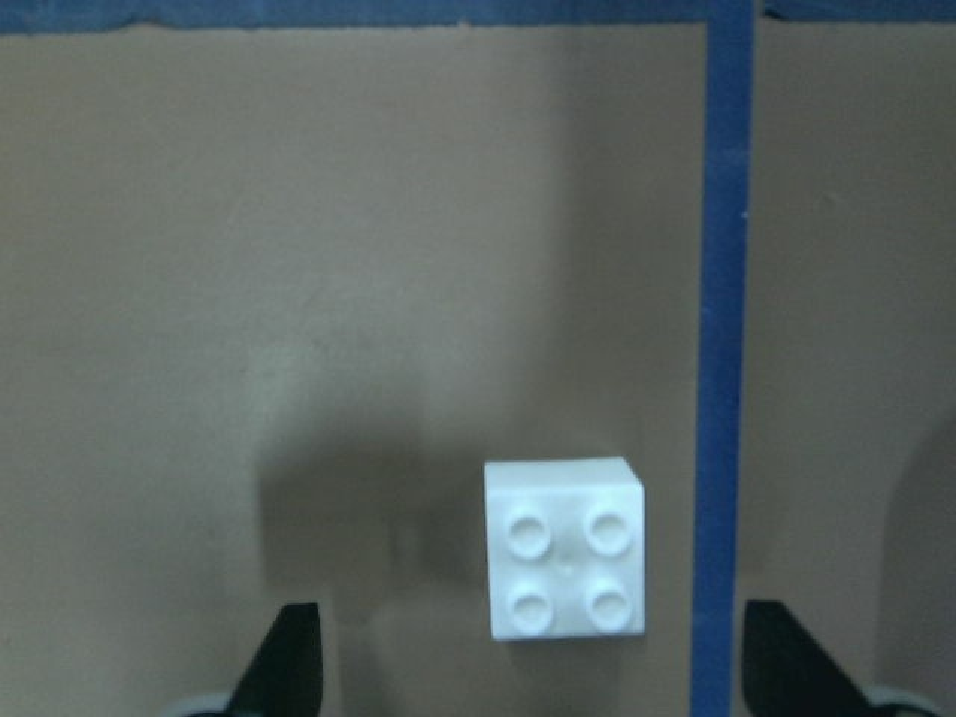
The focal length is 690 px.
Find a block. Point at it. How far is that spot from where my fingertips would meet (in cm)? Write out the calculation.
Where the fingertips would meet: pixel (535, 609), depth: about 16.0 cm
Block: pixel (566, 550), depth: about 14.9 cm
Forward = object depth - fingertip depth = 14.9 - 16.0 = -1.1 cm
Right of the fingertips: about 0.6 cm
Down from the fingertips: about -1.7 cm
Distance = sqrt(forward^2 + right^2 + down^2) = sqrt((-1.1)^2 + 0.6^2 + (-1.7)^2) = 2.1 cm
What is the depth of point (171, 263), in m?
0.158
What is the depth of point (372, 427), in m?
0.164
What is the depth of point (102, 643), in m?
0.171
